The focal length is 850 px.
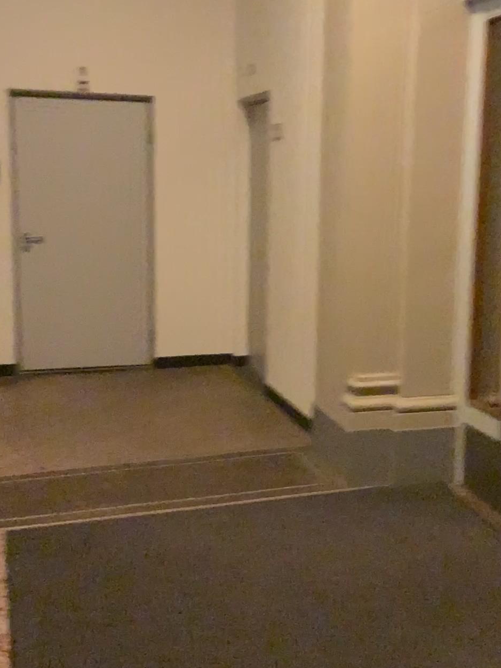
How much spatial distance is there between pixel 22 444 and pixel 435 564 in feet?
7.97

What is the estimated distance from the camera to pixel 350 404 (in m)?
4.04

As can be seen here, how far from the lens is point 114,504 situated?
12.5 feet

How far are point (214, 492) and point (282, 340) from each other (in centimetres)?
127

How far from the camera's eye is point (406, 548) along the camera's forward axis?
3.39m

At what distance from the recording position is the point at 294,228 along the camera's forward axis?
4.64m

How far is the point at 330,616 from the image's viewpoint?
9.50 feet

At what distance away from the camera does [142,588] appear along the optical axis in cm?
307

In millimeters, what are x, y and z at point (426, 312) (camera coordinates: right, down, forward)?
(853, -104, 4090)

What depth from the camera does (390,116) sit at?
12.5ft

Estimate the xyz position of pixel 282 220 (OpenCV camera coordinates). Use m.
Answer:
(0.19, -0.66, 4.91)

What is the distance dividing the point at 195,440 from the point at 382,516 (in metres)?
1.40

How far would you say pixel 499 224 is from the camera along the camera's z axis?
13.2 feet

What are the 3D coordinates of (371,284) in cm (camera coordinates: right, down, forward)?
(57, -24, 401)

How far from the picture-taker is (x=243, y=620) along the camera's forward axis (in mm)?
2869
